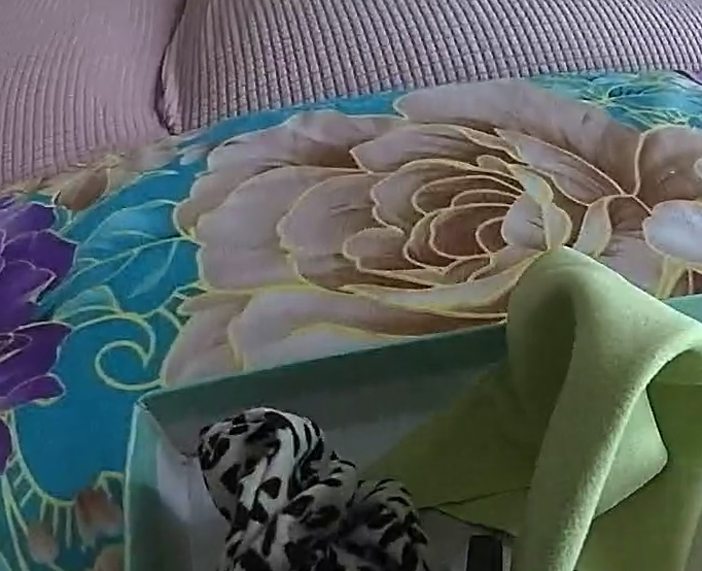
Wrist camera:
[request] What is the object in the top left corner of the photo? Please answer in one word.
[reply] Pillow
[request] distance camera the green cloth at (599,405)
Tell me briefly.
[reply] 8.3 cm, roughly.
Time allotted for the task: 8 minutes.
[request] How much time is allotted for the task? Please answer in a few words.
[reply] 8 minutes
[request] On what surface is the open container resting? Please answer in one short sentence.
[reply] It is resting on a bed with a floral cover.
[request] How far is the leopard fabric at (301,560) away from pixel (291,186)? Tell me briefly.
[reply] Roughly 16.8 cm in a straight line.
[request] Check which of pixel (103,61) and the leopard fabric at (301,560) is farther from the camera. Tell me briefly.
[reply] That would be pixel (103,61).
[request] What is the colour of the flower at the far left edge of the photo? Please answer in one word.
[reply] Purple
